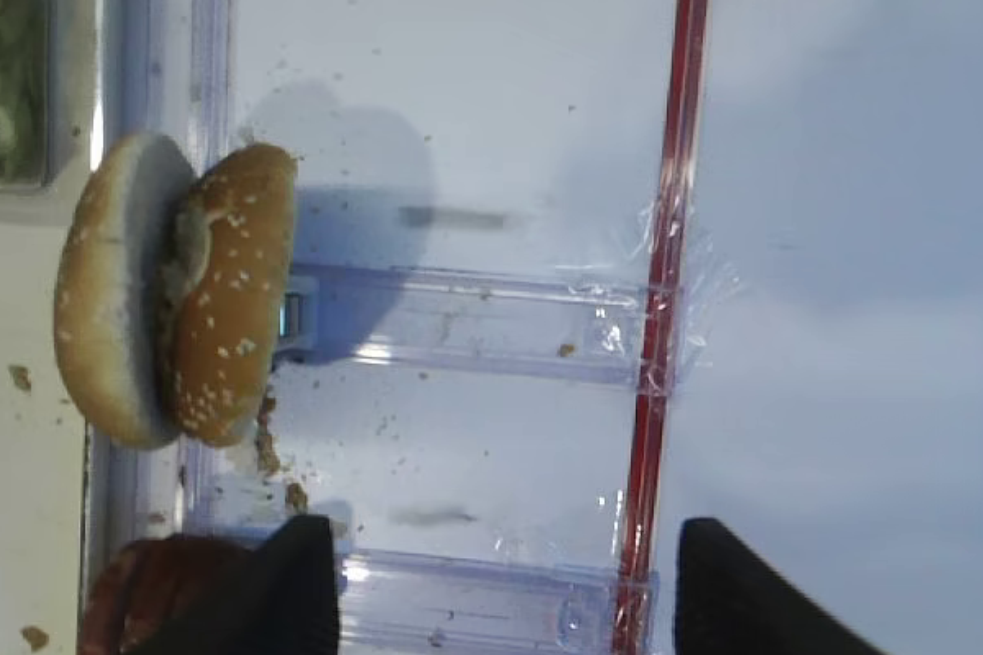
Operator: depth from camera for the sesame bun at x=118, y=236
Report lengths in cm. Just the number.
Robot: 19
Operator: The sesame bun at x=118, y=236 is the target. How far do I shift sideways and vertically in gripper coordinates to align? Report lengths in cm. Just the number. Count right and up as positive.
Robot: -9, 3
